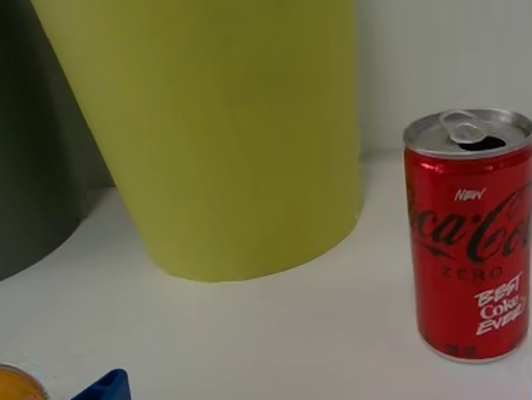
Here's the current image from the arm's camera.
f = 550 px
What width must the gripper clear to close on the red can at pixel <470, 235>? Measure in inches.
1.9
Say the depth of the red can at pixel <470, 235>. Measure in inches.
8.5
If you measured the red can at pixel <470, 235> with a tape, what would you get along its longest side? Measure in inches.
4.4
